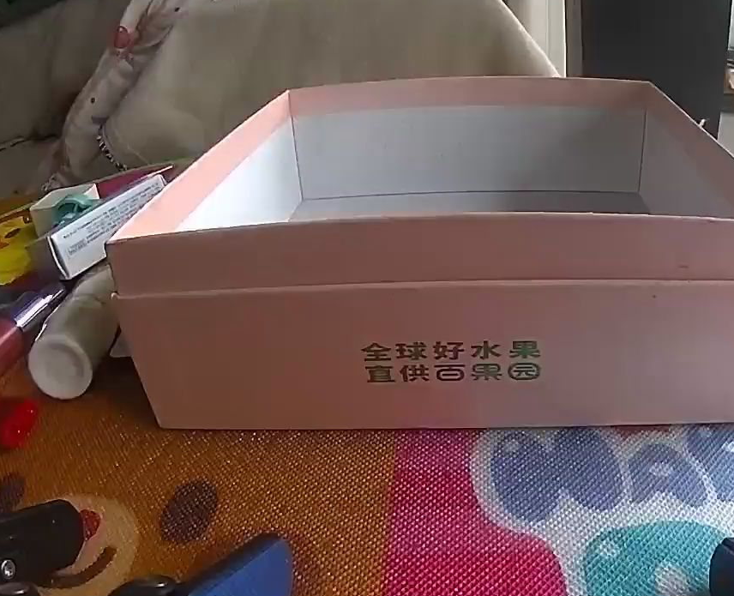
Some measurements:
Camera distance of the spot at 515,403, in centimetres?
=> It's 18.0 centimetres away.
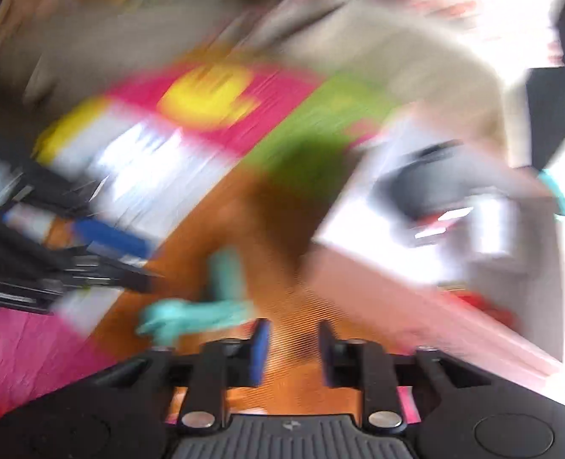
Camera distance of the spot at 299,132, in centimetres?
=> It's 34.0 centimetres away.
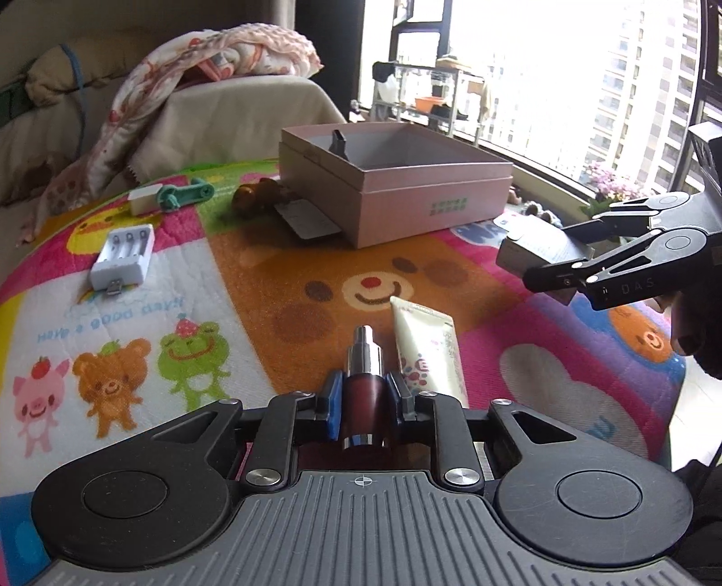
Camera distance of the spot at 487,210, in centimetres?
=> It's 34.3 centimetres away.
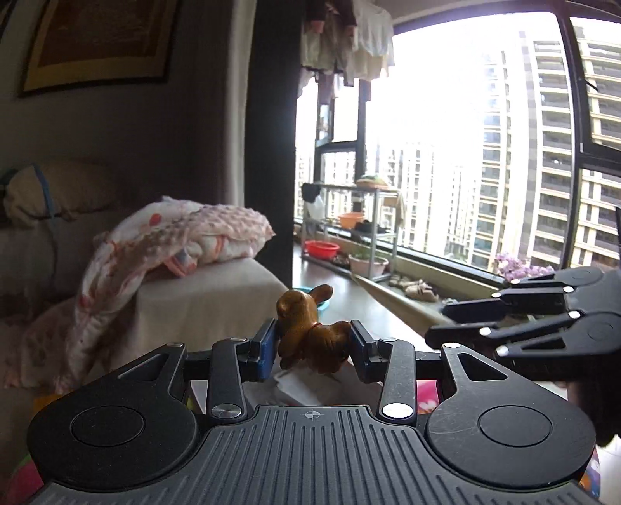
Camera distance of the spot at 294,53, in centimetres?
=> It's 93.6 centimetres away.
